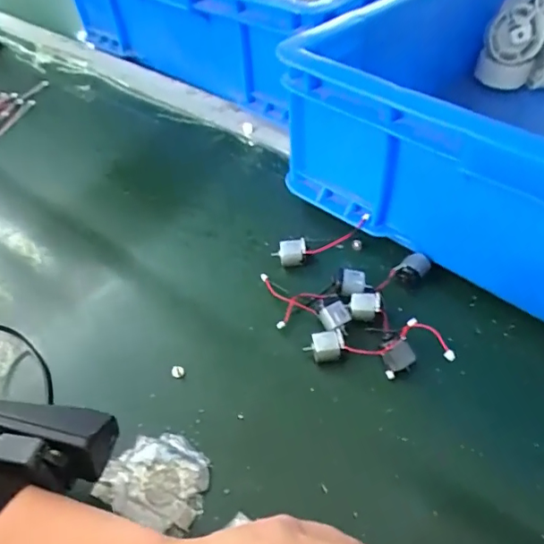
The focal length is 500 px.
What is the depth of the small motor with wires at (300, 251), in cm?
38.6
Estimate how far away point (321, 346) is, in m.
0.332
